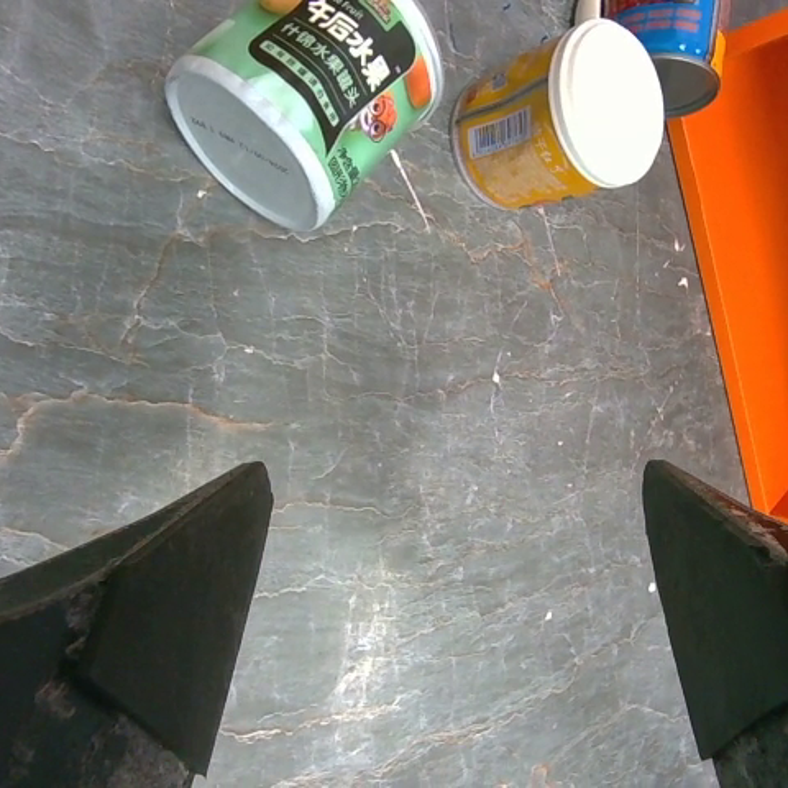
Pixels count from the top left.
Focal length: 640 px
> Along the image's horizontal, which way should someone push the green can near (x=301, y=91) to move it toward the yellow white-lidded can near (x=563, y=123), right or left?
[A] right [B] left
[A] right
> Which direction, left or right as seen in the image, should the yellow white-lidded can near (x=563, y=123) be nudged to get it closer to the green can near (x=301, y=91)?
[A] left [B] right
[A] left
